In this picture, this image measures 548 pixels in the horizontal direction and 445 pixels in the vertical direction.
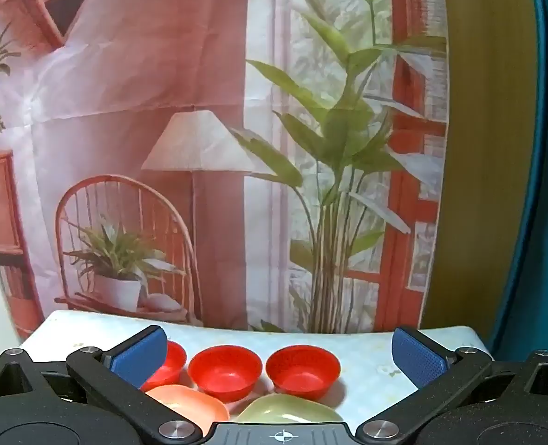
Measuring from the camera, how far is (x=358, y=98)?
60.9 centimetres

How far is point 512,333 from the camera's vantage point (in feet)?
2.10

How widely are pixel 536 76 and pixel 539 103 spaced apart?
0.207ft

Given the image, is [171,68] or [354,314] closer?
[171,68]

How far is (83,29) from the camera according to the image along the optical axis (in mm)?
641

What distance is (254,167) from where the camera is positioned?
678 mm

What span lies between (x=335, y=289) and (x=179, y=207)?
1.226 feet

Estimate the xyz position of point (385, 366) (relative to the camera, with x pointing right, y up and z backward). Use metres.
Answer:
(0.201, -0.258, -0.566)

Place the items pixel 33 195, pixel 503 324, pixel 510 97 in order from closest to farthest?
pixel 510 97 < pixel 503 324 < pixel 33 195

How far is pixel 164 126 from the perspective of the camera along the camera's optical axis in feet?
2.23

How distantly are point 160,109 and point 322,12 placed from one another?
1.238 feet

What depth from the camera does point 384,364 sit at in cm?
57.3

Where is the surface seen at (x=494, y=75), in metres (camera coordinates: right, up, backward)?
(0.446, 0.309, -0.559)

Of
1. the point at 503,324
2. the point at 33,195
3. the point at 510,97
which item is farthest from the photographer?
the point at 33,195

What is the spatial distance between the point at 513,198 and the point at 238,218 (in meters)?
0.60

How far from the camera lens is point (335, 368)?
504 mm

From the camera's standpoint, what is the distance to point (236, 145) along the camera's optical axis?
671mm

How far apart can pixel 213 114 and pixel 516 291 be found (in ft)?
2.54

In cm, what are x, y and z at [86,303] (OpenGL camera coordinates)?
(-52.5, -21.8, -84.8)

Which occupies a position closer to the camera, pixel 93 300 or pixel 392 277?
pixel 392 277

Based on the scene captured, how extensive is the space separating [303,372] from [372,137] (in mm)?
443

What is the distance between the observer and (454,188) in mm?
631

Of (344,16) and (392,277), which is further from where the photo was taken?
(392,277)
